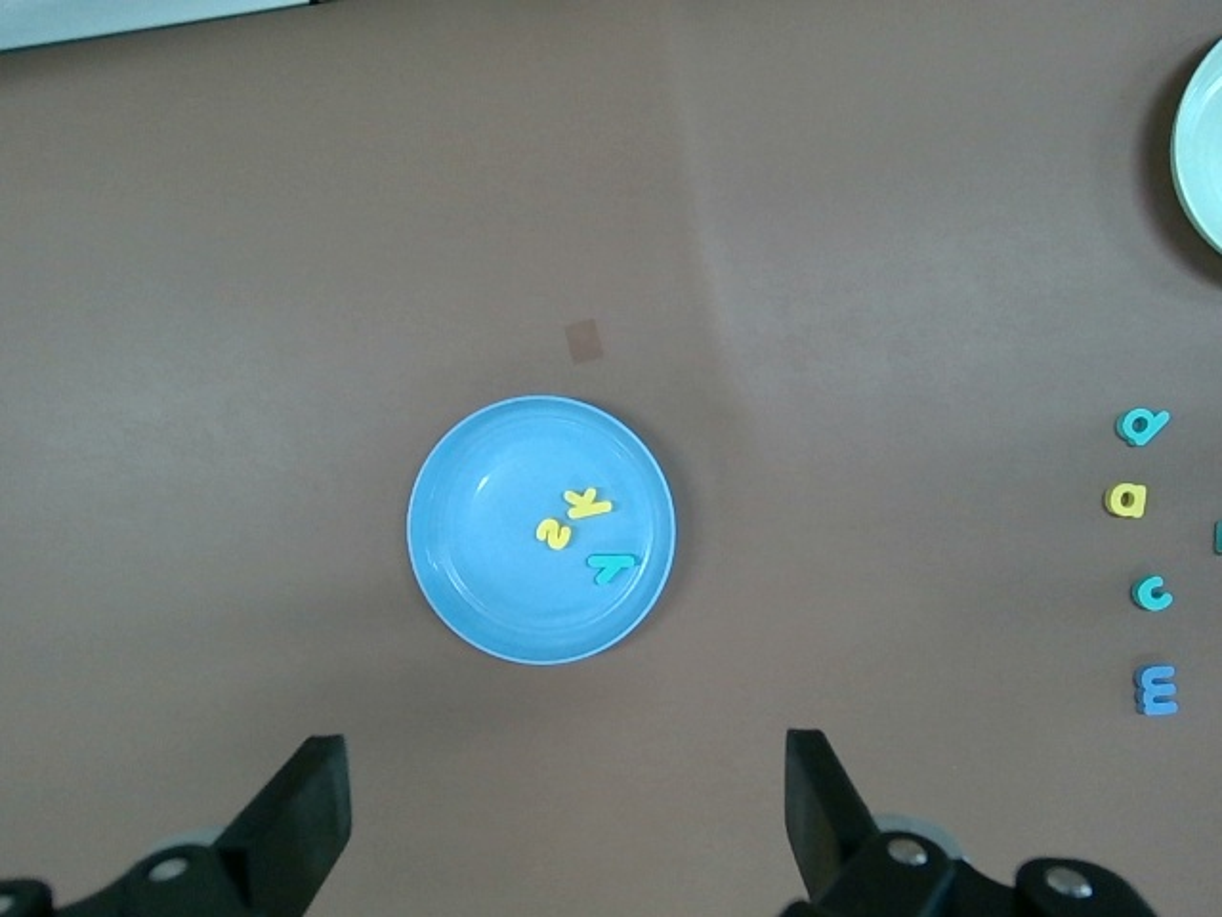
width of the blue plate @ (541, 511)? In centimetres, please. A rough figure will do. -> My estimate is 20 cm.
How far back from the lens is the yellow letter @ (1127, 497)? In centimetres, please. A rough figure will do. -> 54 cm, roughly.
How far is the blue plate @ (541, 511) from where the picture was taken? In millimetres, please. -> Its depth is about 560 mm.
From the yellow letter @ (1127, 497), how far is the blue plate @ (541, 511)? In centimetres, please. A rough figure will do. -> Roughly 44 cm.
